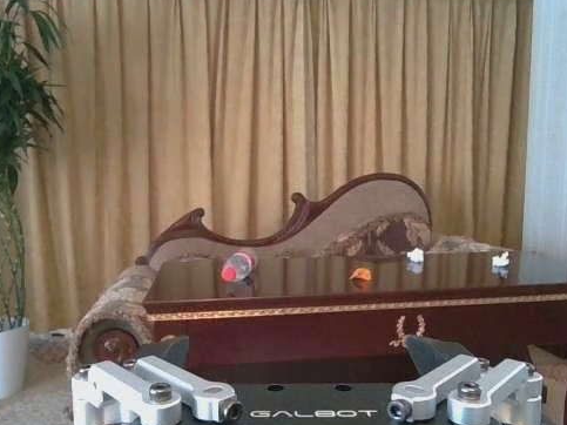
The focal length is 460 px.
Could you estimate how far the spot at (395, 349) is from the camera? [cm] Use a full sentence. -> The spot at (395, 349) is at a depth of 106 cm.
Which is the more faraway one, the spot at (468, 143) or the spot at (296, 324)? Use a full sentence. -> Depth comparison of the spot at (468, 143) and the spot at (296, 324): the farther is the spot at (468, 143).
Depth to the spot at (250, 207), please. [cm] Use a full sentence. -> The picture puts the spot at (250, 207) at a depth of 316 cm.
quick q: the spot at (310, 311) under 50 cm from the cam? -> no
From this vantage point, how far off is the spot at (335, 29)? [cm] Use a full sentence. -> The spot at (335, 29) has a depth from the camera of 319 cm.
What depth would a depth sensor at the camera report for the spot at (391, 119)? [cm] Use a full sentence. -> From the viewpoint of this photo, the spot at (391, 119) is 331 cm away.
